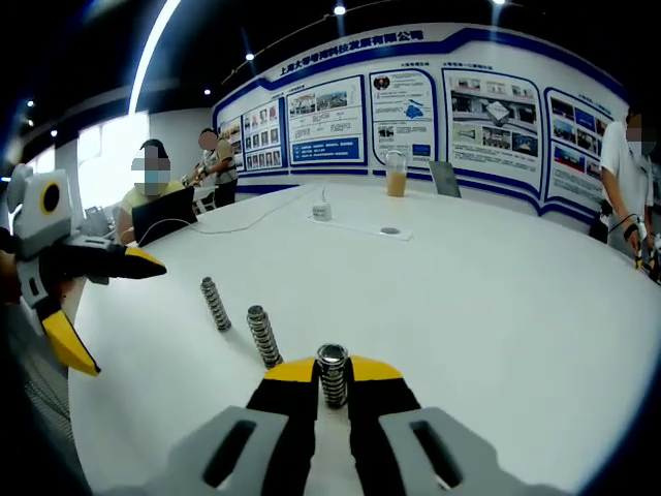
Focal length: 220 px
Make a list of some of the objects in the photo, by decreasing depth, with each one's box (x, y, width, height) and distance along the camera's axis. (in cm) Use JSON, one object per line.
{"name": "black laptop", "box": [429, 161, 32, 36], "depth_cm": 100.8}
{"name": "plastic cup", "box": [385, 150, 21, 47], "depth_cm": 72.5}
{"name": "black laptop", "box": [132, 187, 65, 60], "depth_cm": 51.8}
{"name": "white power adapter", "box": [312, 203, 20, 18], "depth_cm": 49.2}
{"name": "white power strip", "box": [308, 216, 105, 26], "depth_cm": 40.9}

